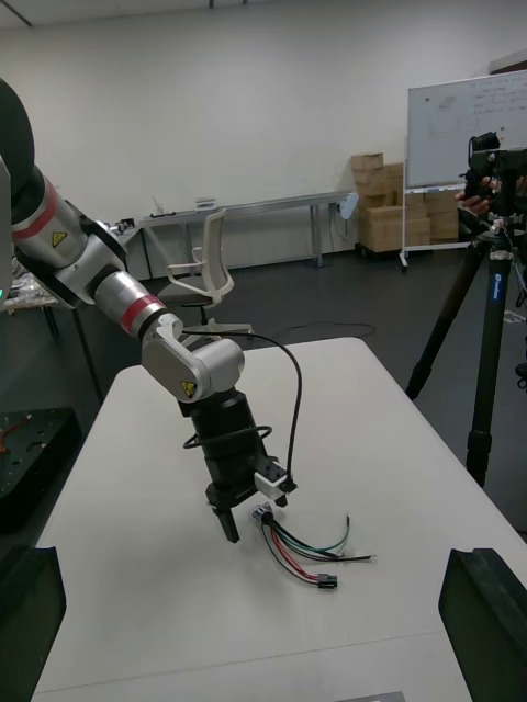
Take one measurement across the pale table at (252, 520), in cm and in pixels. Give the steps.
Real size ≈ 73.4 cm
Endpoints: (48, 520), (505, 520)
Size in the image = 505 − 48 = 457 px
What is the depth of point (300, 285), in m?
4.402
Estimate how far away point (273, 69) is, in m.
4.262
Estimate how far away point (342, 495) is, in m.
0.713
